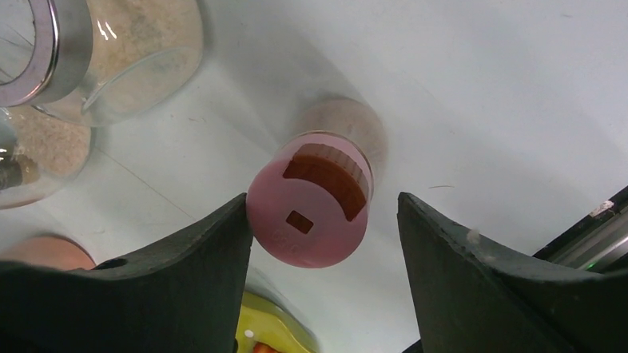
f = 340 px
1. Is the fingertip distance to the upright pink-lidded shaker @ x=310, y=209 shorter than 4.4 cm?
Yes.
